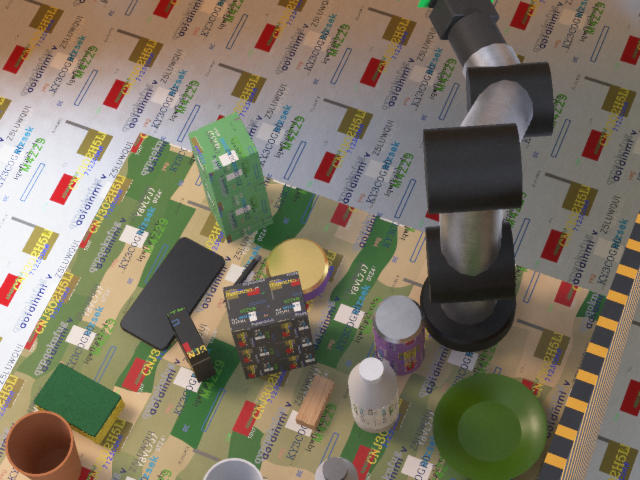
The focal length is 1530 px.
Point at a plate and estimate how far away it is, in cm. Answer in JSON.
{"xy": [490, 427], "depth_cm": 197.9}
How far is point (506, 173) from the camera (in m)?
1.70
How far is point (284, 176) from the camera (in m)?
3.12
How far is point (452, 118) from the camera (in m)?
3.15
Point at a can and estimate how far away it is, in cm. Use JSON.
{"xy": [302, 261], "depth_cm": 206.6}
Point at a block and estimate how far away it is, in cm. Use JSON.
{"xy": [315, 402], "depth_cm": 199.3}
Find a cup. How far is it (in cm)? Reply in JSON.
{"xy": [43, 447], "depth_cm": 199.0}
